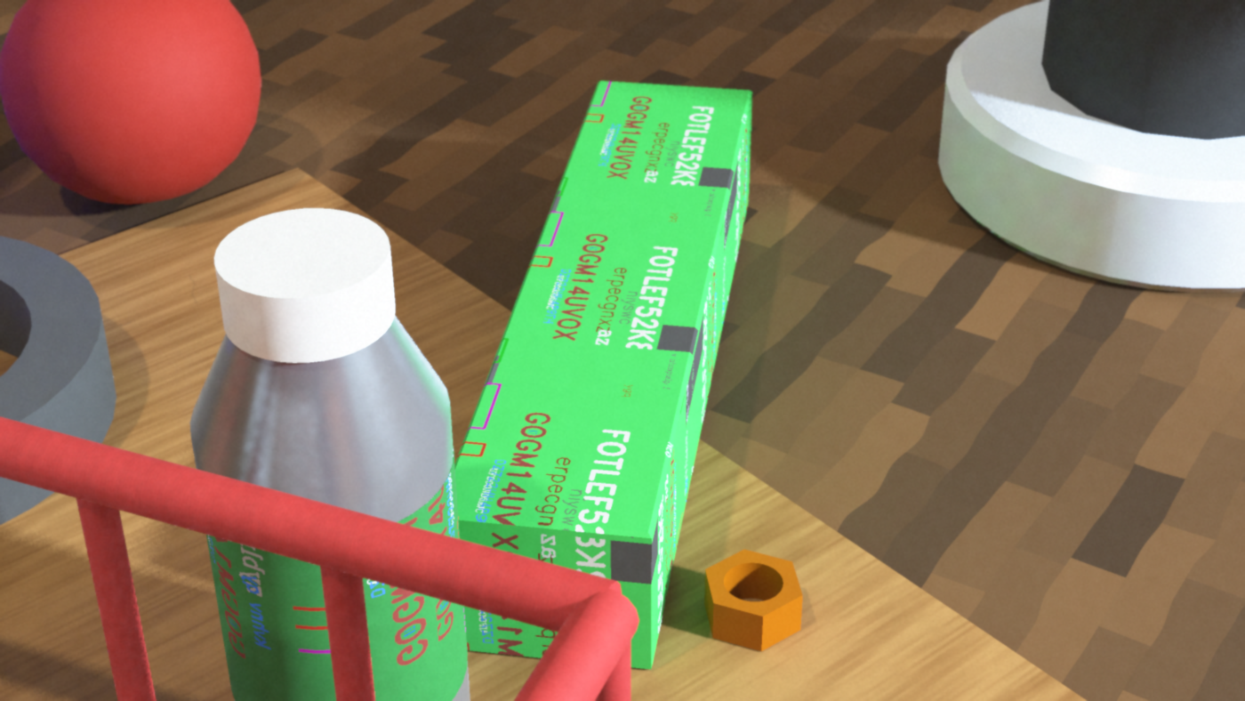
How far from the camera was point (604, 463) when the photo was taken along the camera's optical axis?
0.406m

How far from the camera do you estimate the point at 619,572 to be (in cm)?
39.3

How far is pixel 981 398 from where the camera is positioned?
0.494m

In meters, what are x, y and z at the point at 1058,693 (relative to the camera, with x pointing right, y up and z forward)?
(0.090, -0.071, 0.402)

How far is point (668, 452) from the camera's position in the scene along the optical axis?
41.0 cm

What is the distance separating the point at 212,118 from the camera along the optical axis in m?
0.546

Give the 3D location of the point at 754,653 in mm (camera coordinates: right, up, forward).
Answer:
(28, -64, 412)

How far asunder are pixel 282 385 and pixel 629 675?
0.084 meters

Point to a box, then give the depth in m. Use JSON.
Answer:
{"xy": [611, 354], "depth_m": 0.440}

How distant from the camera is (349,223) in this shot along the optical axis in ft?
1.123

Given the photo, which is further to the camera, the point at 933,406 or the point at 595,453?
the point at 933,406

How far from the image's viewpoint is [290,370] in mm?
331

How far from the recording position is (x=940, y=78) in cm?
64.7

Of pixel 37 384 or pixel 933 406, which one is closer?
pixel 37 384

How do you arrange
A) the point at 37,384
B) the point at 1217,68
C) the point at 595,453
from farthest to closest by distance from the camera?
1. the point at 1217,68
2. the point at 37,384
3. the point at 595,453

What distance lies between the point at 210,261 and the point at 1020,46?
0.249m

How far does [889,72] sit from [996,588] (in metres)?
0.263

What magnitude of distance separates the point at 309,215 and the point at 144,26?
21.3cm
